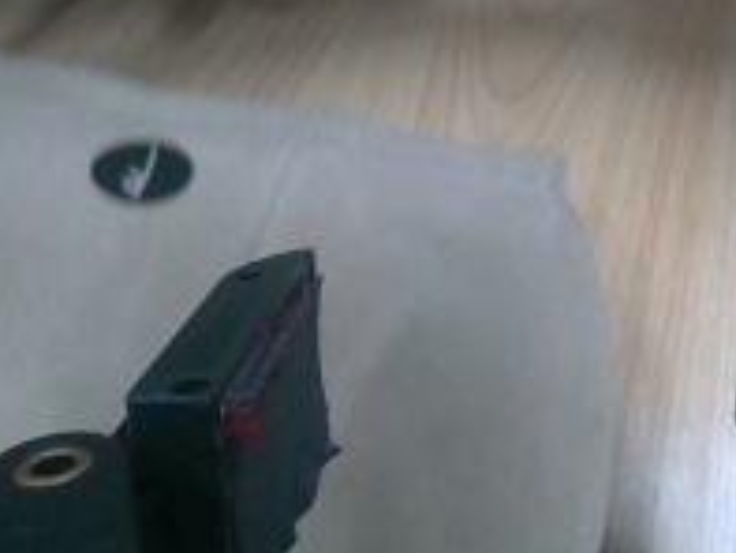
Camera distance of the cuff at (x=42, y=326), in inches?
The camera is 6.0 in from the cuff at (x=42, y=326).
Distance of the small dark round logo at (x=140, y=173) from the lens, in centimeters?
17.1 cm.
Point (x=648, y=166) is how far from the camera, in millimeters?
Depth: 167 mm.
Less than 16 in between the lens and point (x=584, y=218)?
yes
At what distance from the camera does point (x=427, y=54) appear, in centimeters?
19.3 cm, roughly.
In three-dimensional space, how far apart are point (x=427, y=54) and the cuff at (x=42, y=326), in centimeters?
About 10.3 cm.
